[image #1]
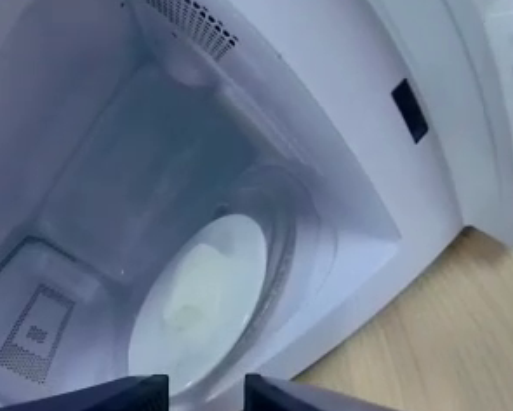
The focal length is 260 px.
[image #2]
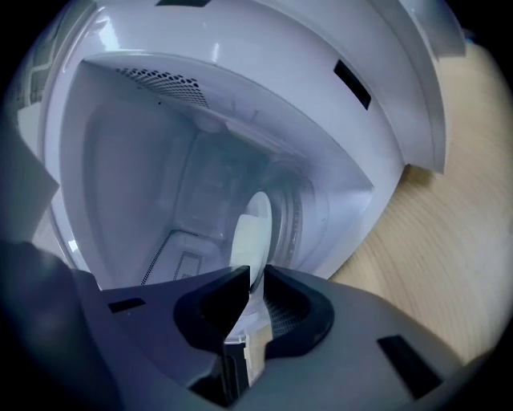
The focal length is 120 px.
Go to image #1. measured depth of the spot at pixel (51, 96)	0.198m
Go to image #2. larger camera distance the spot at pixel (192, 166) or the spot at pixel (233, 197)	the spot at pixel (233, 197)
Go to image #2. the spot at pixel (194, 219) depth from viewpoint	0.322m
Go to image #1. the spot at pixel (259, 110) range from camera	0.135m
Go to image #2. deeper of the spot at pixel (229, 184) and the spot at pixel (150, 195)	the spot at pixel (229, 184)
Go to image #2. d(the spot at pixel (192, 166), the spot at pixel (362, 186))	0.313m
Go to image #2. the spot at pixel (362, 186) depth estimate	0.060m
